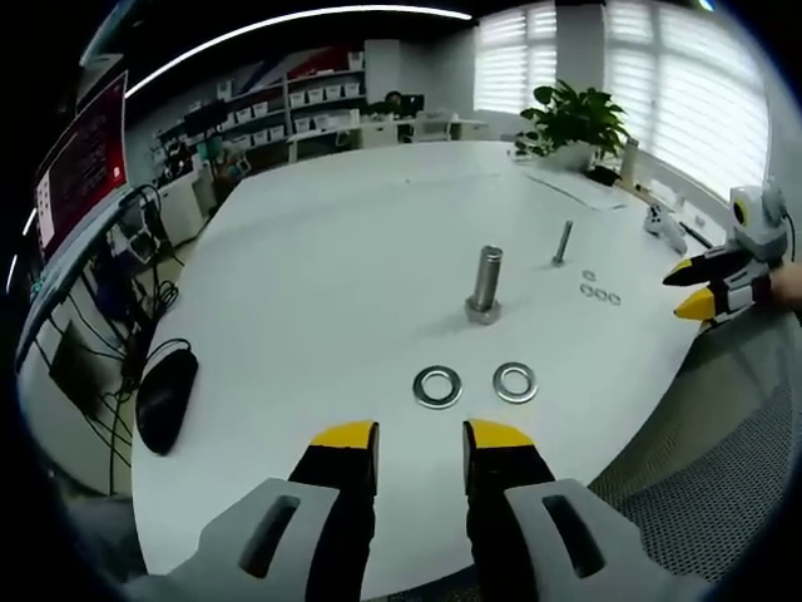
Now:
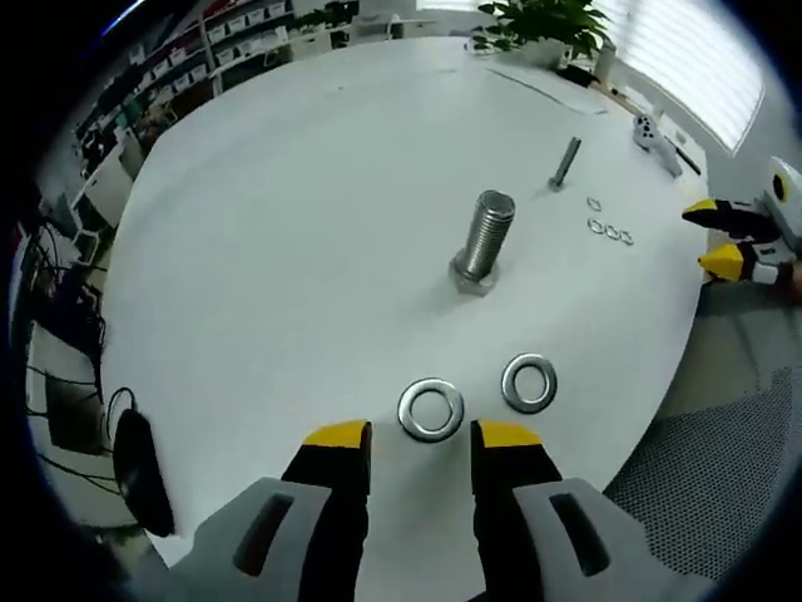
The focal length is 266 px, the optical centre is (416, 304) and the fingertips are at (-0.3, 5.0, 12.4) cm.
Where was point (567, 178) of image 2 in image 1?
[566, 256]
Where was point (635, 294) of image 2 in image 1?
[618, 337]
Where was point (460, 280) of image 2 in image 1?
[471, 312]
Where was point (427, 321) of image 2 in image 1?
[439, 338]
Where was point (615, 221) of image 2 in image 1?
[607, 287]
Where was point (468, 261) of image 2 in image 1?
[477, 297]
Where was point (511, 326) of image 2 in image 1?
[505, 345]
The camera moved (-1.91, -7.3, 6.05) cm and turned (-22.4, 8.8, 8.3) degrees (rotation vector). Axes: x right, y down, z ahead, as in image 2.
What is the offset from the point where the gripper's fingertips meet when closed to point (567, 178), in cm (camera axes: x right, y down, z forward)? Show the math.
Match in image 1: (566, 256)
Lens distortion: too large to triangulate
Depth by eye ≈ 22.5 cm
Right of the camera ≈ 15.9 cm
Down from the camera ≈ -13.3 cm
Offset = (right, down, depth) - fingertips = (15.9, -13.3, 22.5) - (-0.3, 5.0, 12.4) = (16.2, -18.3, 10.1) cm
If I closed now, would that point be between the fingertips? no
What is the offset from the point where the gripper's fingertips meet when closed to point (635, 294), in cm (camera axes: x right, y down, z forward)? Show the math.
Match in image 1: (618, 337)
Lens distortion: too large to triangulate
Depth by eye ≈ 16.9 cm
Right of the camera ≈ 18.7 cm
Down from the camera ≈ -0.9 cm
Offset = (right, down, depth) - fingertips = (18.7, -0.9, 16.9) - (-0.3, 5.0, 12.4) = (19.0, -5.9, 4.5) cm
If I closed now, would that point be between the fingertips? no
